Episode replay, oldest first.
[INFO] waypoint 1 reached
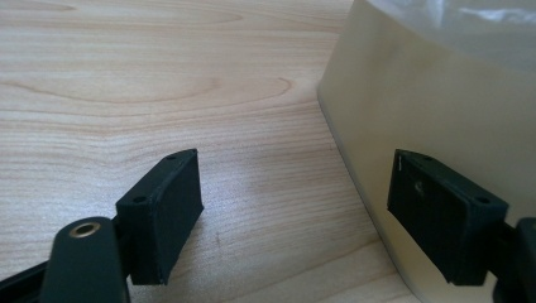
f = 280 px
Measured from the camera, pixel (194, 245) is 10.3 cm away.
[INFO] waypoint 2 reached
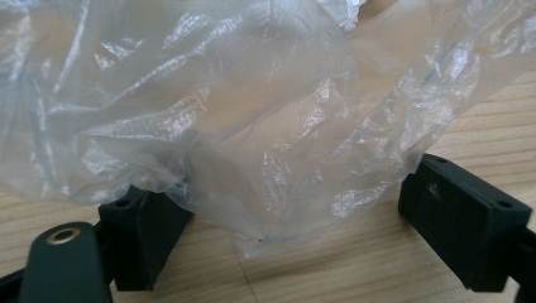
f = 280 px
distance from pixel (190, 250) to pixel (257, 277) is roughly 2.5 cm
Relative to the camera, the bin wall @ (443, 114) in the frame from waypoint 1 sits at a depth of 8.4 cm.
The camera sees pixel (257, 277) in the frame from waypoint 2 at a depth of 9.3 cm.
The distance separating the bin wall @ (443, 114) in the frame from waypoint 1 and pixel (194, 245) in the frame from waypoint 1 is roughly 9.6 cm.
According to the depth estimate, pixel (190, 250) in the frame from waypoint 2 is 9.6 cm from the camera.
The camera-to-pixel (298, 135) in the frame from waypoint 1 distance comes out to 14.3 cm.
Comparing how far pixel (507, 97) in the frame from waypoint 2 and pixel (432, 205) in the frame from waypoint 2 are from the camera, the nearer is pixel (432, 205) in the frame from waypoint 2.
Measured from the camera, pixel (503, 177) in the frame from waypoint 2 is 11.0 cm away.
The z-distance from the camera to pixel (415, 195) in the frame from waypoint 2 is 8.3 cm.
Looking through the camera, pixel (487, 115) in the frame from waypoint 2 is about 12.4 cm away.
